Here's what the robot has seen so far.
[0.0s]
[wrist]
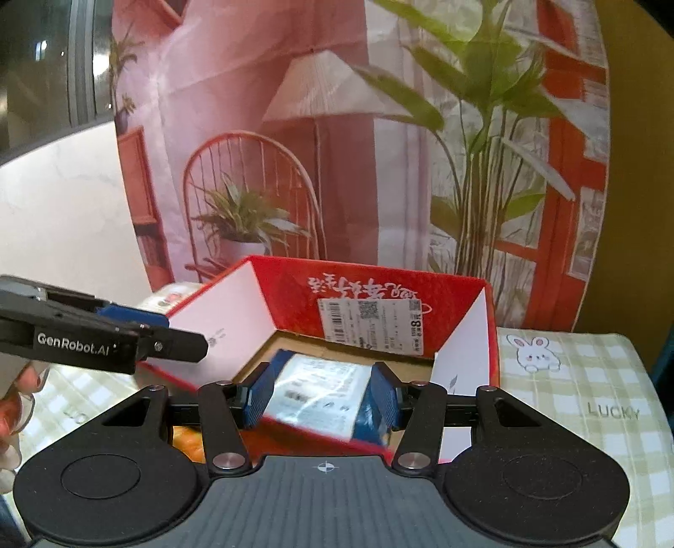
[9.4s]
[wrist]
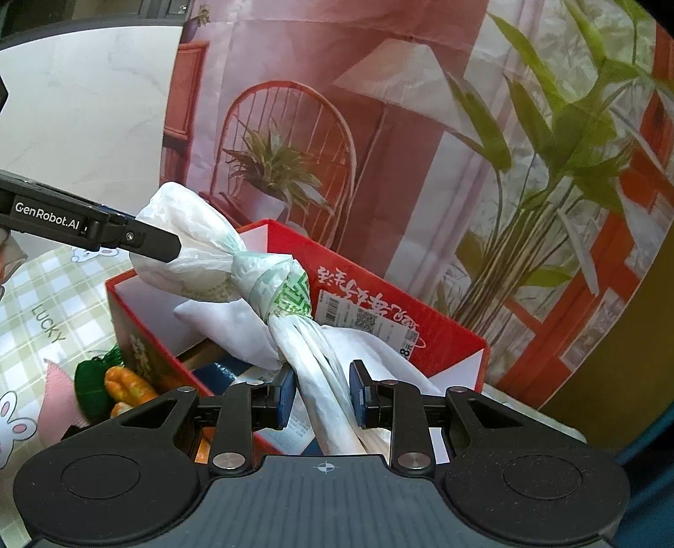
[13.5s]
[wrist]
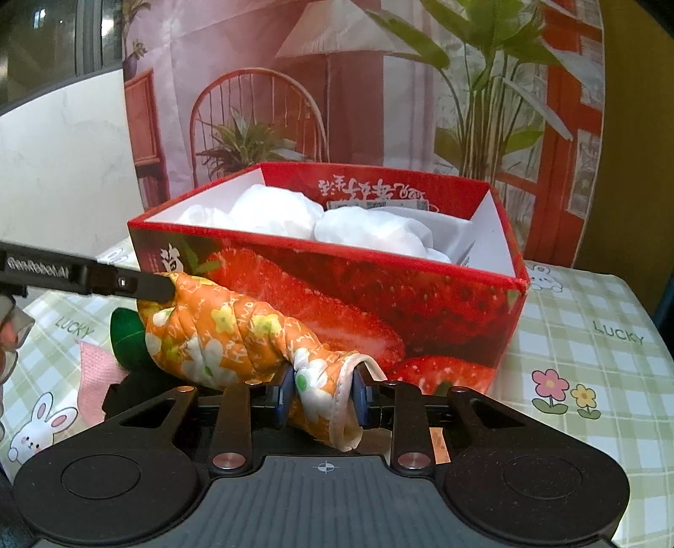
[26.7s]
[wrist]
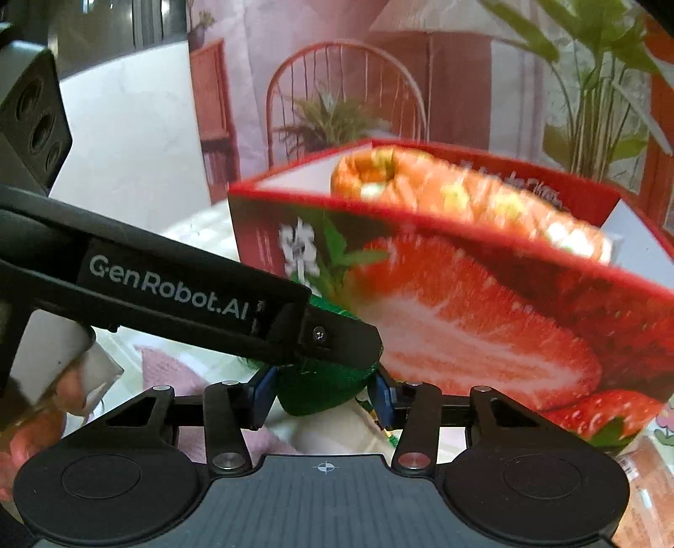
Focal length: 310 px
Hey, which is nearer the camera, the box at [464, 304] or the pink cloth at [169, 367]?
box
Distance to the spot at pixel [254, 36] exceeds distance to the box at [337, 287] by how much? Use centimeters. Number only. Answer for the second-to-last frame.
30.4
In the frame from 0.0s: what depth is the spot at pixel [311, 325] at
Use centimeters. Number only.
42.0
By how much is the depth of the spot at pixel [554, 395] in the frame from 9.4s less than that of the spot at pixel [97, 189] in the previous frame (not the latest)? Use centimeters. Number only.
46.4
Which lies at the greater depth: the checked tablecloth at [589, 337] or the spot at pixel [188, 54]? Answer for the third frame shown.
spot at pixel [188, 54]
